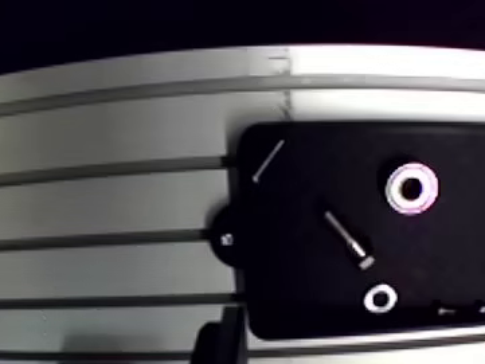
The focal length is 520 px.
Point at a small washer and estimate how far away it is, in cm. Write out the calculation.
Position in the image: (411, 186)
Opposite edges: (412, 163), (412, 214)
Apparent size = 214 - 163 = 51 px
Physical size ~ 3.4 cm
Depth = focal length * physical size / apparent size = 520 * 3.4 / 51 = 34.7 cm
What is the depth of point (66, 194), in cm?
33.2
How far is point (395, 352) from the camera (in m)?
0.399
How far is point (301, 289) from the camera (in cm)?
36.6
